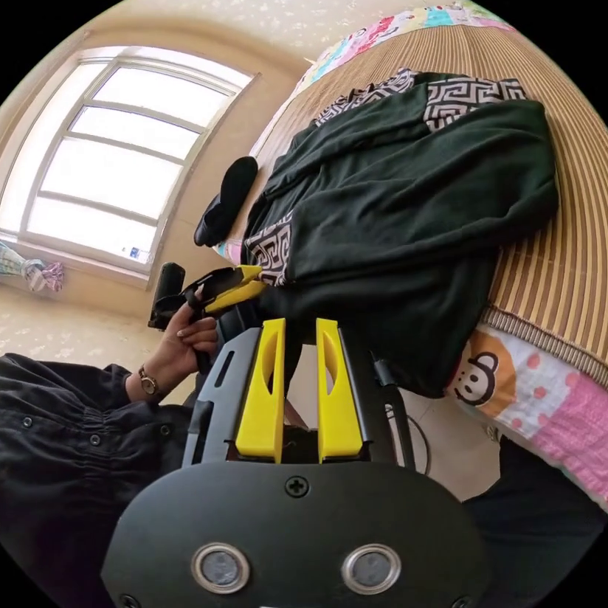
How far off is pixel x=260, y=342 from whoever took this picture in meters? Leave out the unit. 0.096
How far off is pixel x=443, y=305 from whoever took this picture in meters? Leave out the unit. 0.121
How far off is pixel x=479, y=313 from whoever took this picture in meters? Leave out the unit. 0.104
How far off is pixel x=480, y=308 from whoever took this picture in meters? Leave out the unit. 0.103
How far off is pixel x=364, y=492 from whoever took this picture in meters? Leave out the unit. 0.037
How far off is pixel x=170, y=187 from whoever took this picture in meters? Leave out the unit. 1.253
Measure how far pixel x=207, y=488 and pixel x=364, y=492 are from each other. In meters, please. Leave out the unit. 0.041
